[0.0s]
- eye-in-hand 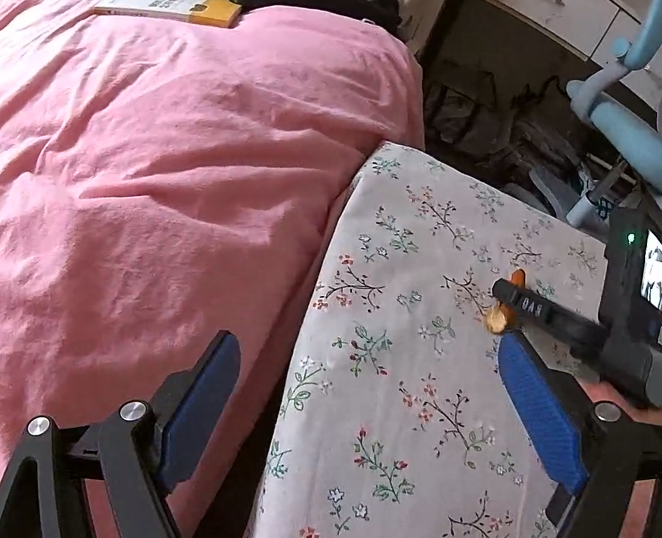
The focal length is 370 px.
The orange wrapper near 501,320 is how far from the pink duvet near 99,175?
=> 343 millimetres or so.
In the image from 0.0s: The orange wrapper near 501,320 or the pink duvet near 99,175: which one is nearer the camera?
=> Going with the pink duvet.
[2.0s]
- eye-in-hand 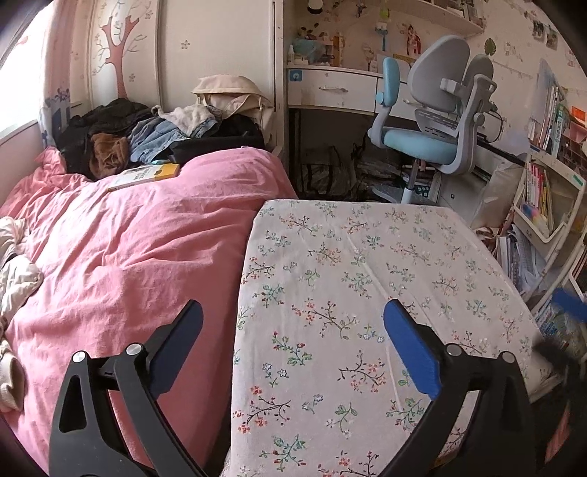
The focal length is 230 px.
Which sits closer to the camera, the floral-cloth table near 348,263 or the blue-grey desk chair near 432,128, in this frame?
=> The floral-cloth table is in front.
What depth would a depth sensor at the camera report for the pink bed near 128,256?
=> Around 291 millimetres.
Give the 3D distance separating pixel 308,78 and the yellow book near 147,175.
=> Close to 790 millimetres.
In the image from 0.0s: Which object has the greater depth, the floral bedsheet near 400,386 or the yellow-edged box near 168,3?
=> It would be the yellow-edged box.
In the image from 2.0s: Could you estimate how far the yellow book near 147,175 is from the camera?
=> The depth is 556 millimetres.
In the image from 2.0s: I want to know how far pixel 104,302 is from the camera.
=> Depth: 201 millimetres.
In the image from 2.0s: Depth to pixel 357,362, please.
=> Looks like 218 millimetres.
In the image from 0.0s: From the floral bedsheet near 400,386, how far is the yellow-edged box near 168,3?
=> It comes to 601 millimetres.
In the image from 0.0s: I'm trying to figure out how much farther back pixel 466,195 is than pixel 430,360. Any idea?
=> Looks like 118 millimetres.
